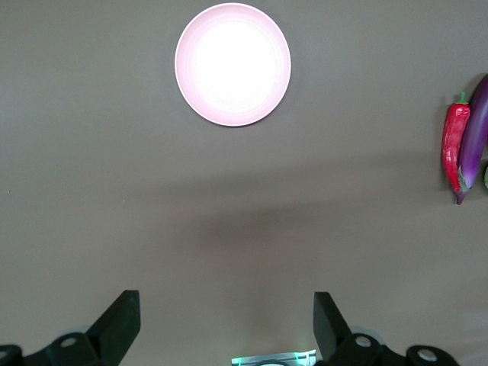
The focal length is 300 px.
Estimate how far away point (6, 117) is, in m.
0.532
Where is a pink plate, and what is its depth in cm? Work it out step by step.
Position in the image: (232, 62)
Edges: (190, 22), (275, 106)
Size in the image = √((275 − 190)² + (106 − 22)²) = 120 px
True size ≈ 19.8 cm
Depth = focal length × true size ÷ size in the image = 300 × 19.8 ÷ 120 = 49.5 cm
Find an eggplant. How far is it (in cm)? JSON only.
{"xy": [475, 136], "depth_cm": 52.6}
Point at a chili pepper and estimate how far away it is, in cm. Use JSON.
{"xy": [458, 114], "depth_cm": 52.8}
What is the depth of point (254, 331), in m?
0.650
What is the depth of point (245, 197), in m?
0.576
